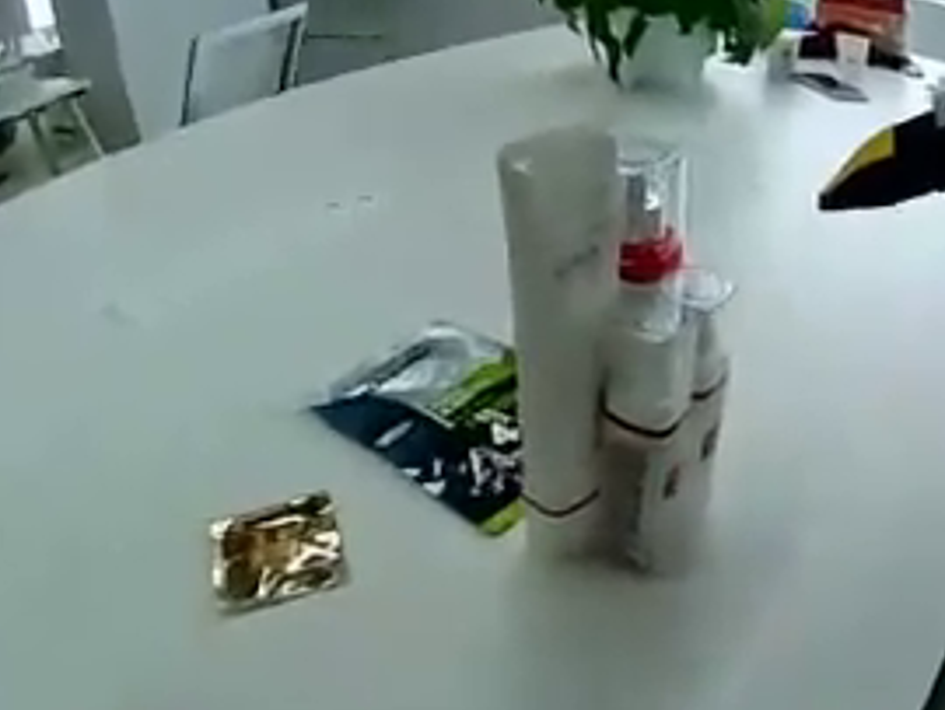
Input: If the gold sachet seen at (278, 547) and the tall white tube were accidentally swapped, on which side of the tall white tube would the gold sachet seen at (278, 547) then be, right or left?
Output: right
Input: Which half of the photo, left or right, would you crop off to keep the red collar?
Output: left
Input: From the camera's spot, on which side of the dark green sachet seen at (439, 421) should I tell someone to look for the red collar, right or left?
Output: right
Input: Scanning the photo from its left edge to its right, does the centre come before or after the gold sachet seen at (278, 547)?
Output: after
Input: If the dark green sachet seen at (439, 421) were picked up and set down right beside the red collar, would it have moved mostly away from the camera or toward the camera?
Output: toward the camera
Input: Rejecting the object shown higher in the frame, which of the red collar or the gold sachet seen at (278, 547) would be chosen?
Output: the gold sachet
